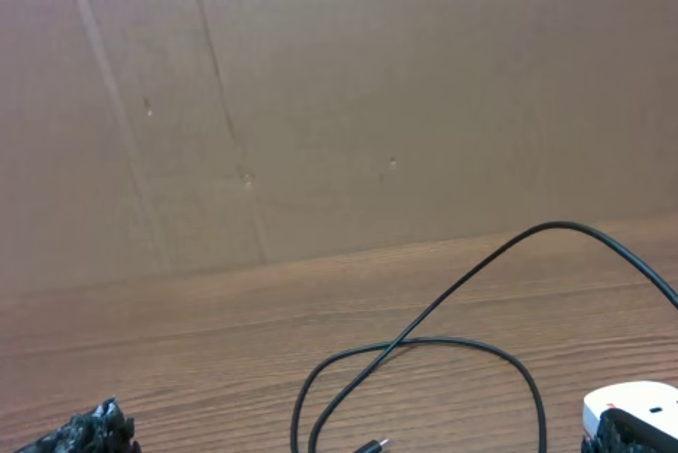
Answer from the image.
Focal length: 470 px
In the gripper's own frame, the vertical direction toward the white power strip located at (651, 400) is down.
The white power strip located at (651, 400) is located 10.9 inches from the end effector's fingertips.
